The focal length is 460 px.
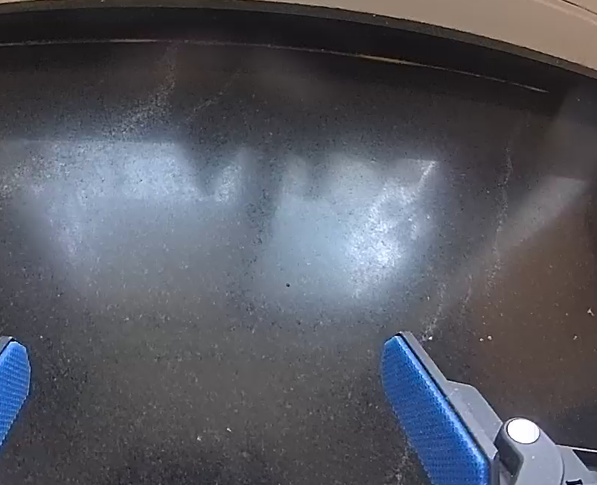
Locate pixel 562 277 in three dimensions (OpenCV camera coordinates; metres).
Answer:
(0.227, 0.032, 0.343)

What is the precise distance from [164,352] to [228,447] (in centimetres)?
6.6

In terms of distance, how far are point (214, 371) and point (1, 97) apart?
0.948 ft

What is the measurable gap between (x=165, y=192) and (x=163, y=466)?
0.588 feet

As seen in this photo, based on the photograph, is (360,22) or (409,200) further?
(360,22)

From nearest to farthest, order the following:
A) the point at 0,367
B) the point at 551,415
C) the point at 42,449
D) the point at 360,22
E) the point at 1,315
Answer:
1. the point at 0,367
2. the point at 42,449
3. the point at 1,315
4. the point at 551,415
5. the point at 360,22

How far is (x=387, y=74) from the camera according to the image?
1.354 feet

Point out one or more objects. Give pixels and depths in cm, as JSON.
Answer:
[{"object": "black countertop", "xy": [199, 251], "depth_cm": 28.7}]

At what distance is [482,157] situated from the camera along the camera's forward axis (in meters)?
0.385

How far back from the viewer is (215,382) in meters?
0.250

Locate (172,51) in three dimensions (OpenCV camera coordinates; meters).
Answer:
(-0.109, -0.173, 0.374)

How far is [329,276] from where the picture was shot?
29.8cm

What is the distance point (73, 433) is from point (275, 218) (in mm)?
188

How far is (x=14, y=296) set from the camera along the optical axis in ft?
0.798

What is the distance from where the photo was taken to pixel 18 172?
0.934 feet

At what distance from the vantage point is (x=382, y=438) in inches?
10.03

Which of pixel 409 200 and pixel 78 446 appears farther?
pixel 409 200

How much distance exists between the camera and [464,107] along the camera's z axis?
0.415 meters
